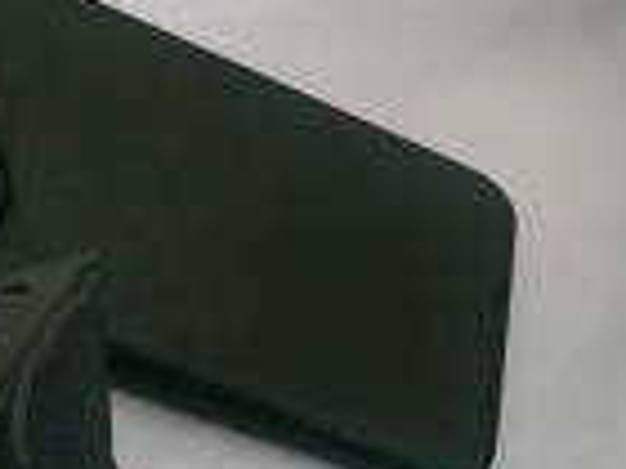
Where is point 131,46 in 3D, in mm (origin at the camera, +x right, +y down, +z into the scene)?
(-36, -37, 198)

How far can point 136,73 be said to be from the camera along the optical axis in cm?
19.5

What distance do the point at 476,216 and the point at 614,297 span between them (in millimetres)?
44

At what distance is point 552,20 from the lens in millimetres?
277

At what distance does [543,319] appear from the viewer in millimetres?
215

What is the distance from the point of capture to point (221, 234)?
0.598ft

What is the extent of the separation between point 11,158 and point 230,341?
5.1 cm

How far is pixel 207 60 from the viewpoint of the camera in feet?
0.668

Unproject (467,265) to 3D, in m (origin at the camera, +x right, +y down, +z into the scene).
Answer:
(0.032, 0.007, 0.203)

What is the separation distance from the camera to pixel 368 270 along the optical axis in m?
0.191

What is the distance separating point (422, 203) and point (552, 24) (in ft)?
0.319

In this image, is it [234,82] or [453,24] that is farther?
[453,24]

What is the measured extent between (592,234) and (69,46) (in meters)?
0.129

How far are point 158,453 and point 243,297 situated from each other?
32 mm

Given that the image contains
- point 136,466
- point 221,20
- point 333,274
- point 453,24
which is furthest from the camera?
point 453,24

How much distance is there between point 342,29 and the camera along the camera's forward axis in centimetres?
24.1

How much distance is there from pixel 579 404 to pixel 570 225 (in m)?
0.048

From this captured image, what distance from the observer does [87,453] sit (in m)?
0.097

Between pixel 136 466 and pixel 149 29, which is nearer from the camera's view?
pixel 136 466

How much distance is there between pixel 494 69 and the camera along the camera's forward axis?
25.5 cm

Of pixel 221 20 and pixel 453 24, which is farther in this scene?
pixel 453 24

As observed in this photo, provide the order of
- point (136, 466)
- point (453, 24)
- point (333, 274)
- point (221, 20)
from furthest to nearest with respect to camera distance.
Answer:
point (453, 24), point (221, 20), point (333, 274), point (136, 466)

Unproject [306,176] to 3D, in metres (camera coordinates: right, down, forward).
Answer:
(-0.001, -0.012, 0.198)
